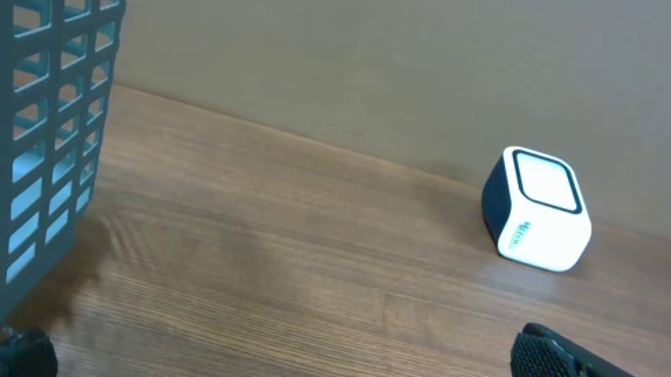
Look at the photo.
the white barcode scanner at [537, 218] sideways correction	right: 26 centimeters
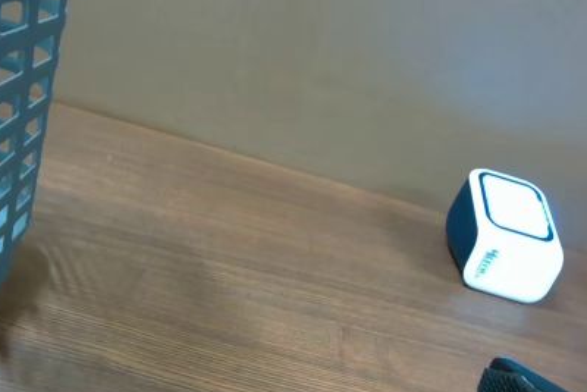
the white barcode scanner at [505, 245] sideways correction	right: 26 centimeters
